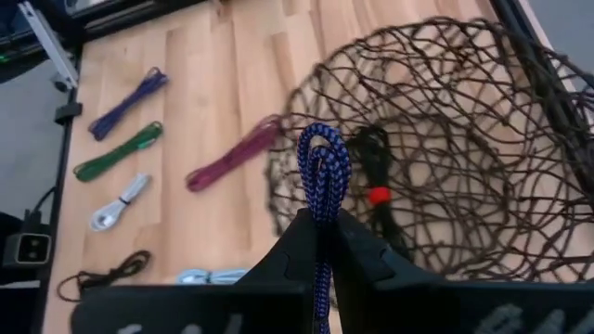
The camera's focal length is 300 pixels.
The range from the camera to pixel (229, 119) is 47.7cm.
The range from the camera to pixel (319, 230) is 9.6cm.
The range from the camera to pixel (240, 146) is 44.9cm.
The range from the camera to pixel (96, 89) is 57.9cm.
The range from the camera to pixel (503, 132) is 36.8cm.
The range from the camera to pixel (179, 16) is 58.5cm.
